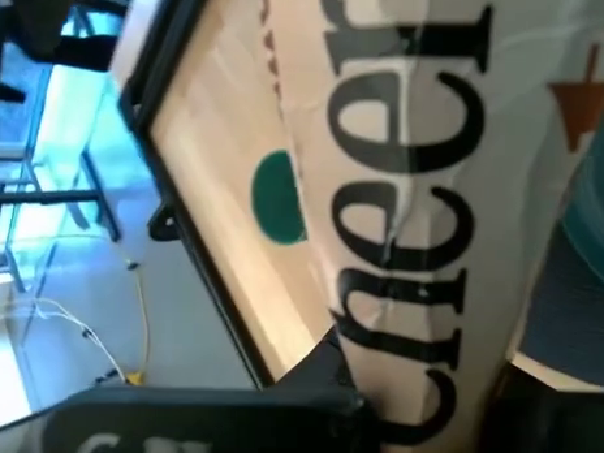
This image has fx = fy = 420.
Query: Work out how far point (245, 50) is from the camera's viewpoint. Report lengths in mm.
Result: 534 millimeters
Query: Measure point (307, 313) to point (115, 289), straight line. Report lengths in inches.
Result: 118.5 inches
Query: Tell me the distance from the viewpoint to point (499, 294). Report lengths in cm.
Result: 5.2 centimeters
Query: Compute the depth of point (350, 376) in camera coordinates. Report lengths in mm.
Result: 61 millimeters
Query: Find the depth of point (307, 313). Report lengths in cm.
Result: 49.3 centimeters
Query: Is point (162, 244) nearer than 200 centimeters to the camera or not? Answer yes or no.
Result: No
